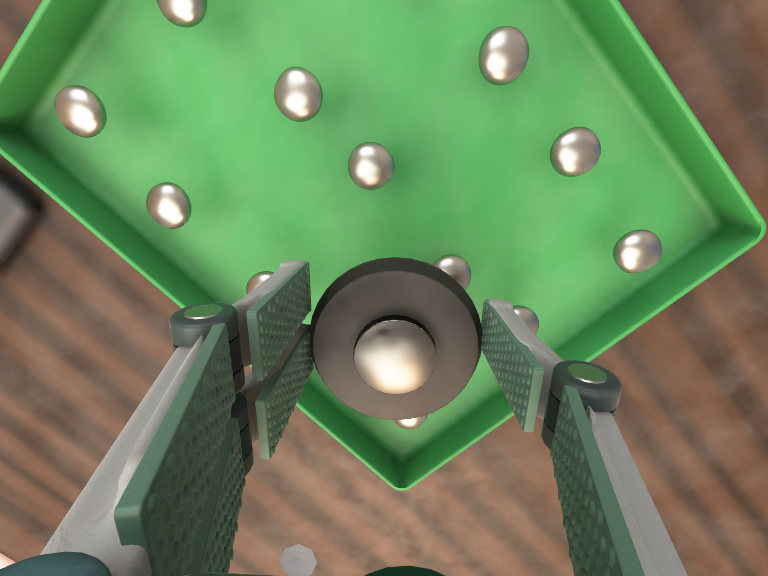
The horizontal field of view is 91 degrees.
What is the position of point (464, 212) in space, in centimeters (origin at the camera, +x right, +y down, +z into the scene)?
(5.4, -5.1, 25.3)

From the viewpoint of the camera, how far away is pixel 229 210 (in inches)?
10.14

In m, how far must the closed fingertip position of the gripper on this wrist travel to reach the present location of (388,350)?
0.007

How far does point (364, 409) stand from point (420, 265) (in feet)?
0.269

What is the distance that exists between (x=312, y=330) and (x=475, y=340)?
81 millimetres

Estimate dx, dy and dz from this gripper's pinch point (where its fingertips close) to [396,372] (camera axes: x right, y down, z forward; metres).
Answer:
(0.001, 0.017, 0.004)

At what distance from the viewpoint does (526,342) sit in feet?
0.464

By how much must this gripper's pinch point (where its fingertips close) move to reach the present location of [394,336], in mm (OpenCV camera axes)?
(-1, -1, -1)

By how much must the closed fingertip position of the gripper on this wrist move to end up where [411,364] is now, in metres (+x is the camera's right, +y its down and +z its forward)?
(0.008, 0.013, 0.002)

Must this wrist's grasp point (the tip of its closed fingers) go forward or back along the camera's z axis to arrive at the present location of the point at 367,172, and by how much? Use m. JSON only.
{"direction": "forward", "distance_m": 0.029}

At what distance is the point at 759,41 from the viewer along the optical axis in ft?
0.723

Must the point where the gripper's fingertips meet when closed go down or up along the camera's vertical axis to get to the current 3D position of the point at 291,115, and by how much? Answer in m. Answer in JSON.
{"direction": "up", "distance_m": 0.114}

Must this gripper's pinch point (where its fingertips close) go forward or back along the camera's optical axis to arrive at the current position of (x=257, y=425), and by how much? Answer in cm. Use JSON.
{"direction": "back", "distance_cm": 2.7}

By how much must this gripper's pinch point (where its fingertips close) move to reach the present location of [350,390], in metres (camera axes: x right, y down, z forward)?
(-0.023, 0.030, 0.019)

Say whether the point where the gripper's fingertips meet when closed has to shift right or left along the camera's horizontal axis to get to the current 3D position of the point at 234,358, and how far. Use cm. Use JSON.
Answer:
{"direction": "left", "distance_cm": 5.3}

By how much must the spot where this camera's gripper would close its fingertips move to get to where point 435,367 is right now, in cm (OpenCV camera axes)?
(1.9, 1.5, 0.6)

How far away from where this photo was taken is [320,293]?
10.80 inches

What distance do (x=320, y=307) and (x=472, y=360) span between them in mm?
80

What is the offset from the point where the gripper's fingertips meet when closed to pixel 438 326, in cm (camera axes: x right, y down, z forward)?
(2.1, -0.5, 0.5)

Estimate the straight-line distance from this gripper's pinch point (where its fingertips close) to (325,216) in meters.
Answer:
0.119
